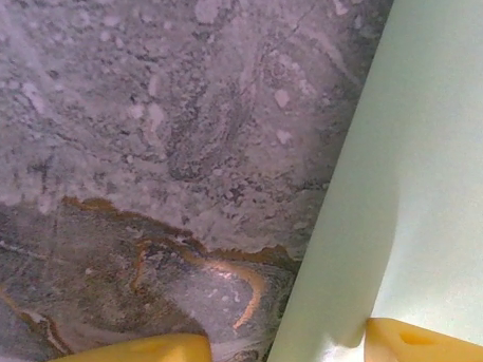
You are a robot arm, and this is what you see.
### left or right for the pale green paper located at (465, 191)
Right

